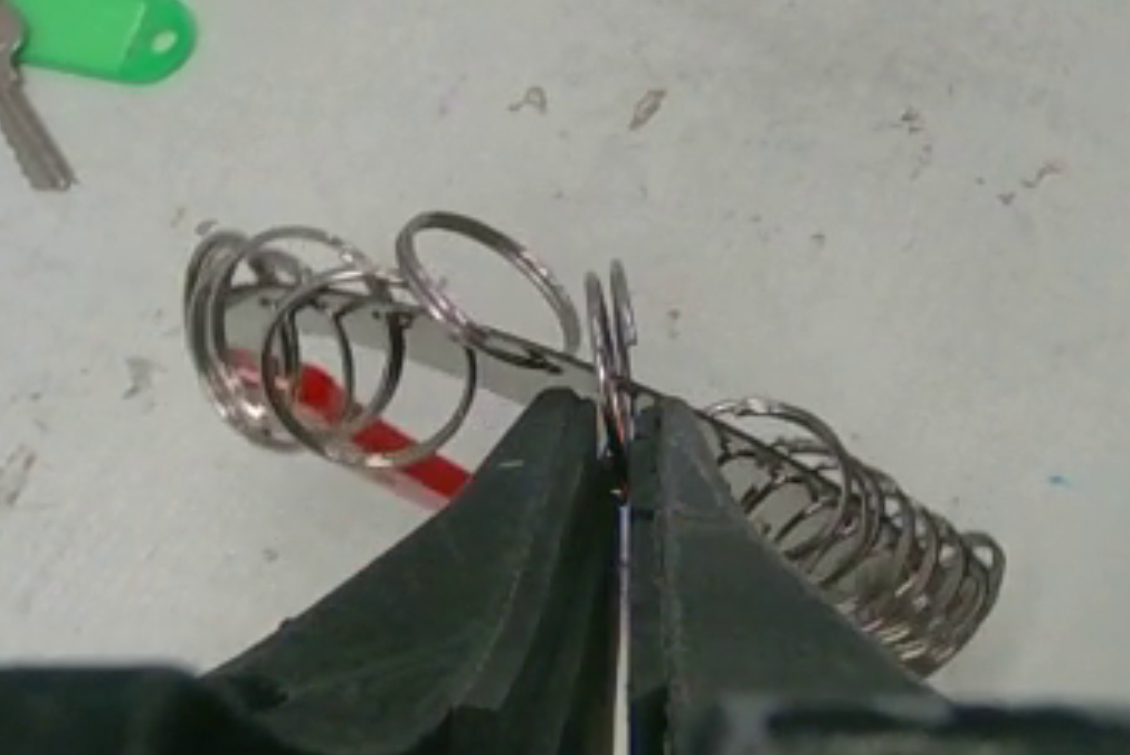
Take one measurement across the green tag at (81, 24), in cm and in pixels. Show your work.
Real size ≈ 3.9 cm
Endpoints: (19, 13), (194, 46)
Size in the image = √((194 − 19)² + (46 − 13)²) = 178 px
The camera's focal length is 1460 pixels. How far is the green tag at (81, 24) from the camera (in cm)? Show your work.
Distance = focal length × real size / size in the image = 1460 × 3.9 / 178 = 32.0 cm
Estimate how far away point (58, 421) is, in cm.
27.4
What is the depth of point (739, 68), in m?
0.305
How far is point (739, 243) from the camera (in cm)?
28.8
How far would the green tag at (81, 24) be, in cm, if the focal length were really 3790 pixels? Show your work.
Distance = focal length × real size / size in the image = 3790 × 3.9 / 178 = 83.0 cm
